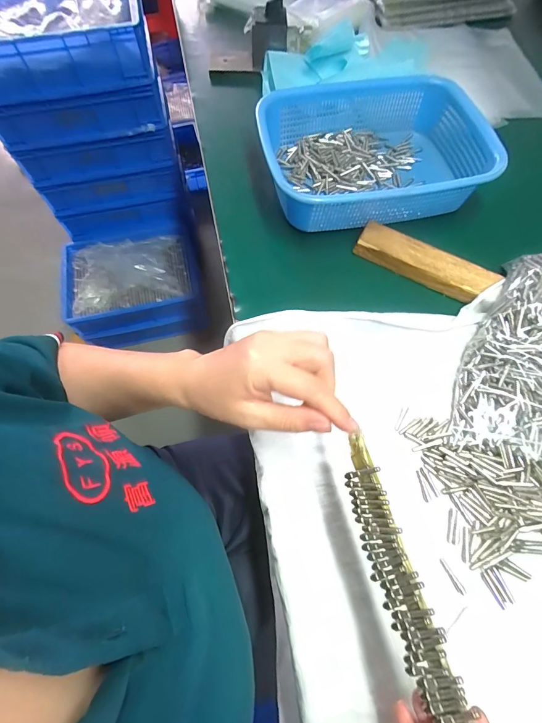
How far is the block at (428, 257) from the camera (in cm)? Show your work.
Opposite edges: (359, 236), (485, 290)
Actual span ~ 16.5 cm
Apparent span = sqrt((485 - 359)**2 + (290 - 236)**2) = 137 px
Focal length ~ 350 px
Distance from the camera = focal length * actual span / apparent span = 350 * 16.5 / 137 = 42.2 cm
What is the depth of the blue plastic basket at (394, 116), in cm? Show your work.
Opposite edges: (267, 165), (498, 136)
Actual span ~ 30.4 cm
Apparent span = sqrt((498 - 267)**2 + (165 - 136)**2) = 233 px
Distance from the camera = focal length * actual span / apparent span = 350 * 30.4 / 233 = 45.7 cm
